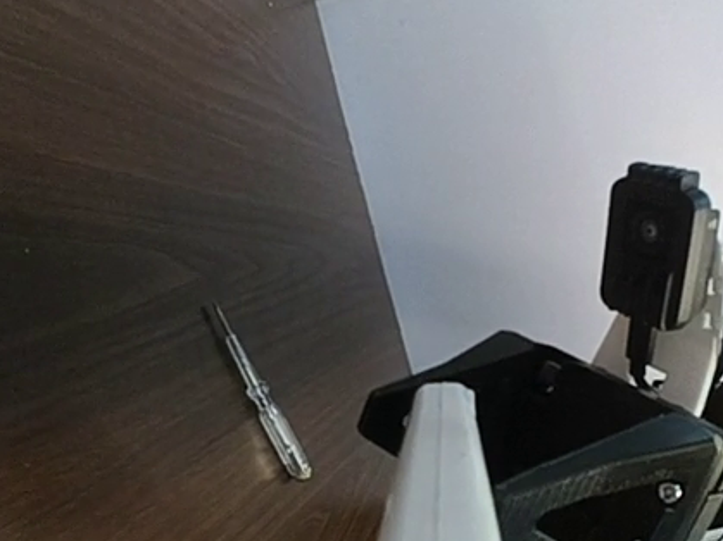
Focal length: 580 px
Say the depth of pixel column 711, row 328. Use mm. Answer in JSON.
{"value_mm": 188}
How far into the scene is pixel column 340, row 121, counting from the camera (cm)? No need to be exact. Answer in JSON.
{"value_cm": 78}
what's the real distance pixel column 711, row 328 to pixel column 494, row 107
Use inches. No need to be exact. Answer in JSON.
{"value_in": 26}
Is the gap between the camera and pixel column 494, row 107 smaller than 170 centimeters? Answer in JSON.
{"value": true}
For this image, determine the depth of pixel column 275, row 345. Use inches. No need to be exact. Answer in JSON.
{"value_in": 16}
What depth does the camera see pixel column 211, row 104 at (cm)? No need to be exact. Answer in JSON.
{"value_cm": 41}
